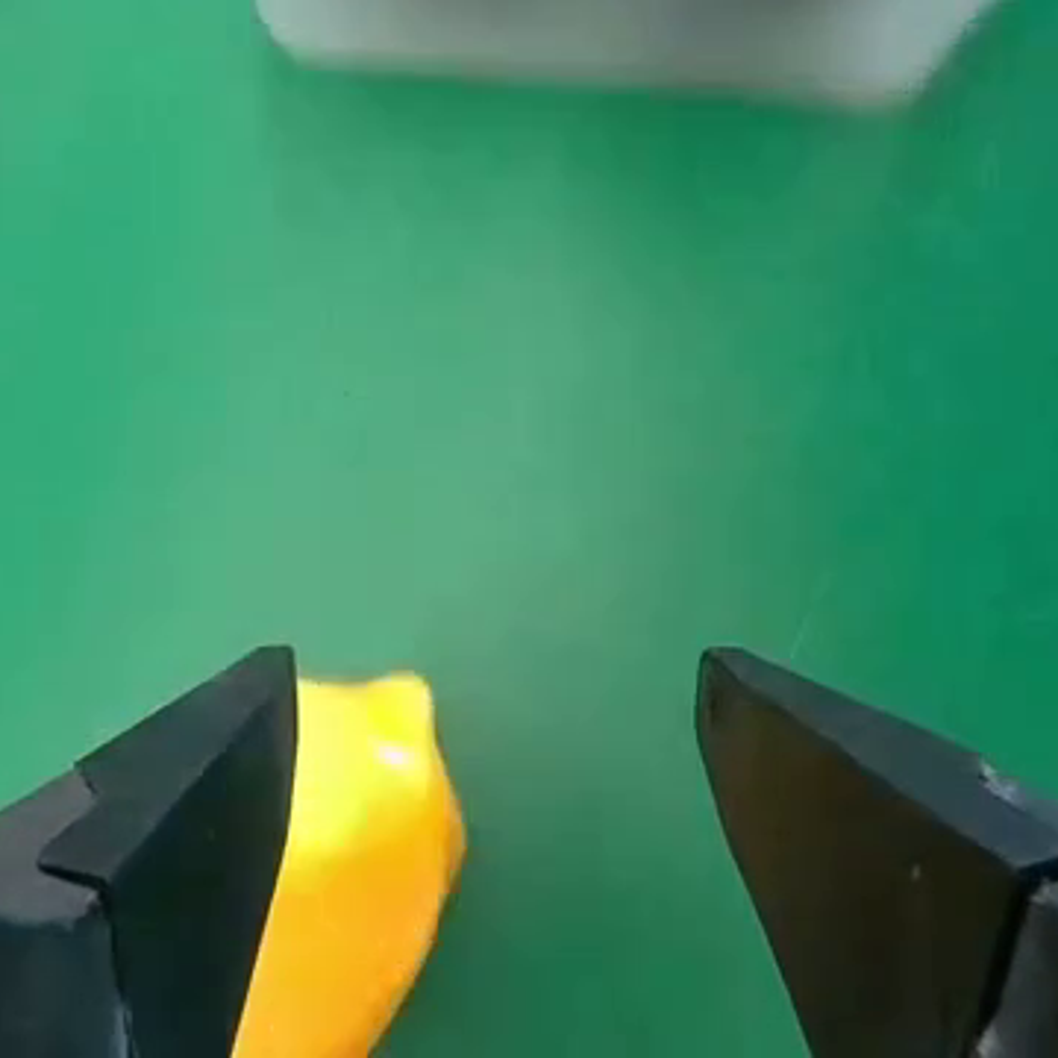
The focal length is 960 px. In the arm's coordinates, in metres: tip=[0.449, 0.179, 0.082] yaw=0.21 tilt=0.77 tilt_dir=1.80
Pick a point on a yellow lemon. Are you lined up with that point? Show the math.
Yellow lemon: at (377, 836)
Going straight down, the gripper lands at: (487, 806)
Gap right in the image ≈ -0.018 m
Gap up in the image ≈ -0.009 m
Image right, in the arm's axes = (cos(yaw), sin(yaw)) = (cos(0.21), sin(0.21)) = (0.978, 0.208)
Image up, in the arm's axes = (-sin(yaw), cos(yaw)) = (-0.208, 0.978)
Move = gap right * image right + gap up * image up = -0.018 * (0.978, 0.208) + (-0.009) * (-0.208, 0.978) = (-0.016, -0.013) m
Goal = tip + move = (0.449, 0.179) + (-0.016, -0.013) = (0.433, 0.166) m
Length of the move = sqrt((-0.016)^2 + (-0.013)^2) = 0.021 m
Lined up (within 0.02 m)? 0.021 >= 0.02, so no
